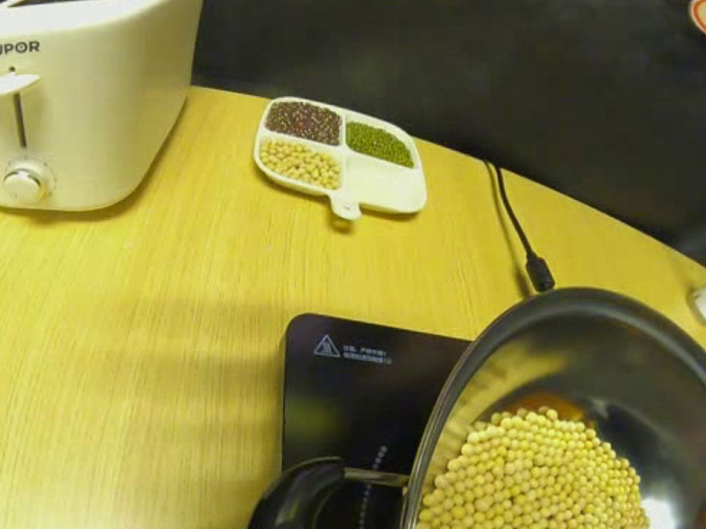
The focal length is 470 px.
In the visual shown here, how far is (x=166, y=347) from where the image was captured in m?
0.223

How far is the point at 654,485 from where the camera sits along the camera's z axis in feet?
0.654

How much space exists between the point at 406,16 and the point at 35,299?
1.307ft

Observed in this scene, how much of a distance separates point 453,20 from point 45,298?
0.422m

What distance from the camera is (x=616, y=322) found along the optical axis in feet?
0.640

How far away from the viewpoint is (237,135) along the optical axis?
0.379 meters

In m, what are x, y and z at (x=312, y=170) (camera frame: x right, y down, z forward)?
(-0.031, -0.085, 0.357)

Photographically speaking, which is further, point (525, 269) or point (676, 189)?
point (676, 189)

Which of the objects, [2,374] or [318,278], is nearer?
[2,374]

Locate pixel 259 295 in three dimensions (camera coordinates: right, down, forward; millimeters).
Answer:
(-56, 20, 271)

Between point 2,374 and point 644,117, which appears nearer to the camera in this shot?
point 2,374

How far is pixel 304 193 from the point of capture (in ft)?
1.166

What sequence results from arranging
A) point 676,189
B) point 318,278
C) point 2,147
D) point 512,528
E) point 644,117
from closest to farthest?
point 512,528 < point 2,147 < point 318,278 < point 644,117 < point 676,189

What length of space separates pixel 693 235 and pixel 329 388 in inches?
29.76

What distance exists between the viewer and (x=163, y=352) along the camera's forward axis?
0.220 metres

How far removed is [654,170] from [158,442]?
66.0 cm

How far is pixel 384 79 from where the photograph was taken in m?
0.443

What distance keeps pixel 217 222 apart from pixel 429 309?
0.161 meters

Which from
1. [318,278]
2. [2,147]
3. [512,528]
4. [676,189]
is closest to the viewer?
[512,528]

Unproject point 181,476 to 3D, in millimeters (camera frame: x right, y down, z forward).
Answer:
(-79, 108, 179)

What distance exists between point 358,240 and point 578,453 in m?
0.222

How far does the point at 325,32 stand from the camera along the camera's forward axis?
391 mm

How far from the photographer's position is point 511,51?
403 mm
